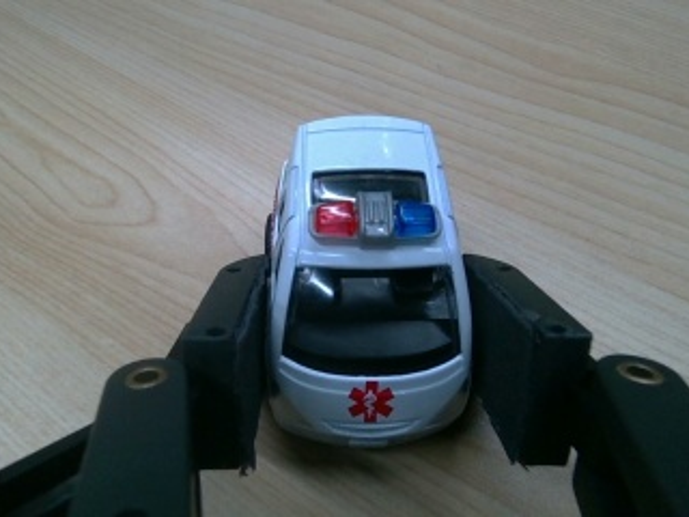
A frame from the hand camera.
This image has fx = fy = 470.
**Question:** At what distance from the camera does the spot at pixel (582,126) appear in millimetres?
**Answer:** 152

**Question:** need distance the spot at pixel (216,108) to the spot at pixel (582,126)
(Unit: millimetres)
**Answer:** 118

**Question:** Quick one: depth of the spot at pixel (265,190) in millimetres?
**Answer:** 133

**Question:** Which of these is closer to the viewer: the spot at pixel (588,380) or the spot at pixel (216,108)?
**Answer:** spot at pixel (588,380)

